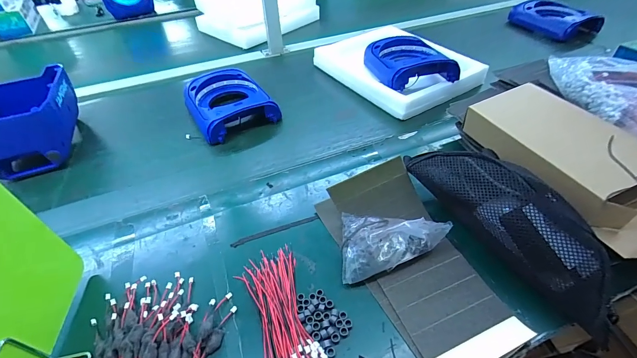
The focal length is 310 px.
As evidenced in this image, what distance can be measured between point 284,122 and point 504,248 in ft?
1.561

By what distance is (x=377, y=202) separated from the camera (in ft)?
1.538

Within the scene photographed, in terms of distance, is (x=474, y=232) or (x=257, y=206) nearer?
(x=474, y=232)

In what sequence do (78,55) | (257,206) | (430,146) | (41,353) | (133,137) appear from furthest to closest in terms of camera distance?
(78,55) > (133,137) > (430,146) > (257,206) > (41,353)

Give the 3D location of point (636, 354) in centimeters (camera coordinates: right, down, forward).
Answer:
(63.4, 35.1, 61.1)

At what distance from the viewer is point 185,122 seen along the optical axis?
2.231 ft

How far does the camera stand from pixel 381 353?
1.127 feet

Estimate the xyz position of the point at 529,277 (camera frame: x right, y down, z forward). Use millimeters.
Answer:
(258, 121, 374)

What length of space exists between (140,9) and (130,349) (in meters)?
1.218

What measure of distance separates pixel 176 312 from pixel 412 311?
283mm

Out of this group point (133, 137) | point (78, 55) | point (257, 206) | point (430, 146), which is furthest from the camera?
point (78, 55)

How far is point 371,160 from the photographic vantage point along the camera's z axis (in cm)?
57.7

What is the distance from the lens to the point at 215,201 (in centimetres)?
51.9

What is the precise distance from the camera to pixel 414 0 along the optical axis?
137.6 cm

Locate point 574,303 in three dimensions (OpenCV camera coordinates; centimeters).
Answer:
(28.8, 14.0, 34.4)

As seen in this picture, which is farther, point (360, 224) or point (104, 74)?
point (104, 74)

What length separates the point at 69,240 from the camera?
46.2 centimetres

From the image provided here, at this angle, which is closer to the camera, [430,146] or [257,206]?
[257,206]

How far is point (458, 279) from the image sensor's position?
392 millimetres

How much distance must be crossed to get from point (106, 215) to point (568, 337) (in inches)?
26.47

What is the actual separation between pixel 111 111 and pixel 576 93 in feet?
3.065

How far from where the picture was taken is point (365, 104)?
2.354ft

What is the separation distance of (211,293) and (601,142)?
0.558m
